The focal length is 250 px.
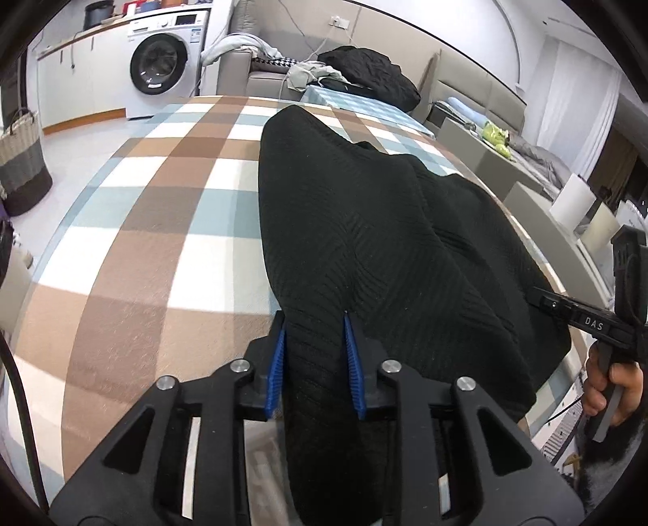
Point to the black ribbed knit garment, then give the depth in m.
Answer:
[385, 243], 0.183 m

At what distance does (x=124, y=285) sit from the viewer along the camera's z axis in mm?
121

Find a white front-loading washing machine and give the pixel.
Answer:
(166, 61)

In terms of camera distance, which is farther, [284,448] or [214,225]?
[214,225]

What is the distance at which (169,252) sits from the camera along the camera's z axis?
14.7cm

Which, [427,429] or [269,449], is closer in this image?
[427,429]

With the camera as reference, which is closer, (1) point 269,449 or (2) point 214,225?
(1) point 269,449

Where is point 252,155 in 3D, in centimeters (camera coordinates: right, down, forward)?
(-7.3, -11.3, 26.3)

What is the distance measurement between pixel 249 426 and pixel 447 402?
0.281ft

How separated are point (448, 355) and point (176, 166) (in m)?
0.291

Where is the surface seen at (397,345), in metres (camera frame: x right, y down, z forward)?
(0.048, 0.054, 0.136)

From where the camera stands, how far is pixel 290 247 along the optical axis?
148 mm

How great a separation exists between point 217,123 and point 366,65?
1.633 meters

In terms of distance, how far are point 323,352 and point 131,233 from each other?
15.8 cm

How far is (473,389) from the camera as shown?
61 millimetres

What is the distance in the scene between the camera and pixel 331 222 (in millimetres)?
166

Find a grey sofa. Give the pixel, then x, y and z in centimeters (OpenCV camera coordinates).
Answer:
(259, 73), at (-36.7, -117.9, 128.3)

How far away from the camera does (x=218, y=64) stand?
44.50 inches

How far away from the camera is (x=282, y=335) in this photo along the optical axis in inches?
4.14

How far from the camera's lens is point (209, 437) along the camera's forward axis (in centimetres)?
4.5
